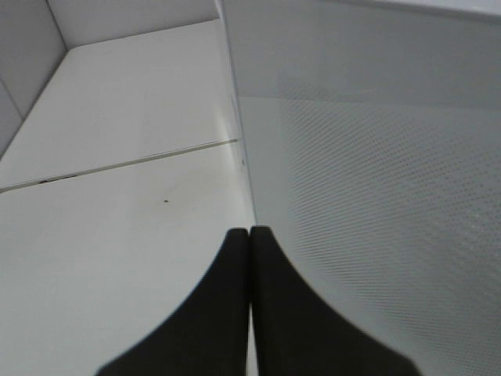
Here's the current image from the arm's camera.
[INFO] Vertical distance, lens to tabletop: 30.3 cm
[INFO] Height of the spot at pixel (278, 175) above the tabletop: 13.3 cm
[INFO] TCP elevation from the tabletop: 20.6 cm
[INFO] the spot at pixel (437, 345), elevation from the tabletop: 7.9 cm
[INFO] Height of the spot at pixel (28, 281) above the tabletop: 0.0 cm
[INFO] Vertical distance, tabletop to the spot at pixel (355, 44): 24.0 cm
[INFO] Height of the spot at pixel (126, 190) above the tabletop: 0.0 cm
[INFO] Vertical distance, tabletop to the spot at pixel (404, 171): 18.4 cm
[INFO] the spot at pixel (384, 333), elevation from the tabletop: 4.9 cm
